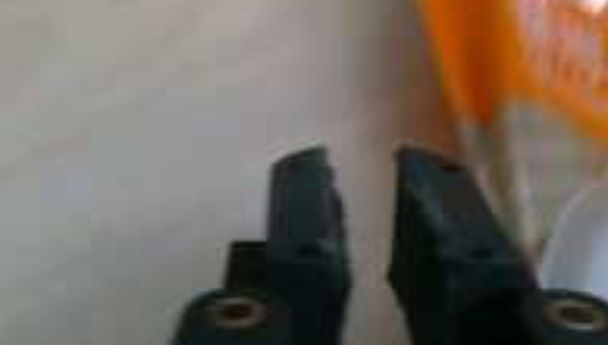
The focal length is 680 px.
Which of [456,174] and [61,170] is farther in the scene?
[61,170]

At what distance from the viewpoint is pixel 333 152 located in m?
0.163

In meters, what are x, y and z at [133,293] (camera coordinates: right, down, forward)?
(-0.037, 0.026, 0.146)

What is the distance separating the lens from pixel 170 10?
17.4 centimetres

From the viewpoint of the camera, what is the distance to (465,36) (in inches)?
5.96

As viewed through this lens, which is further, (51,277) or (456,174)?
(51,277)

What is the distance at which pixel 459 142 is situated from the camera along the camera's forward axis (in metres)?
0.168

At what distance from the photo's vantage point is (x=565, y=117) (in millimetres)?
145

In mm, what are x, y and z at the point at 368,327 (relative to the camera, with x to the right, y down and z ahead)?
(14, 33, 147)

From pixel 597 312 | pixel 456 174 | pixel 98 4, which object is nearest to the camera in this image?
pixel 597 312

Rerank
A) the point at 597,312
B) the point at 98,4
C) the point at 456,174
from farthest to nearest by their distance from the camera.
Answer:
the point at 98,4 > the point at 456,174 > the point at 597,312

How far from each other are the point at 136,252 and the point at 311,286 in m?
0.079

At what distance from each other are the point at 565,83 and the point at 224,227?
82 mm

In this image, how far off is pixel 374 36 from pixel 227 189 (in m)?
0.057

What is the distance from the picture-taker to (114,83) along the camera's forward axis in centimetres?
16.4

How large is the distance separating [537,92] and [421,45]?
3.9cm

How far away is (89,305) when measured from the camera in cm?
14.4

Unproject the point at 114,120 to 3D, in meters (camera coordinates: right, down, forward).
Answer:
(-0.045, -0.012, 0.161)

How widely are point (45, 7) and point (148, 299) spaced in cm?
8.0

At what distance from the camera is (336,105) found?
0.168 metres

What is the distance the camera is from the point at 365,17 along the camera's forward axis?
17.8 cm

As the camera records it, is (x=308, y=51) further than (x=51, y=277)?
Yes

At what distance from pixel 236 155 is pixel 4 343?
64 millimetres
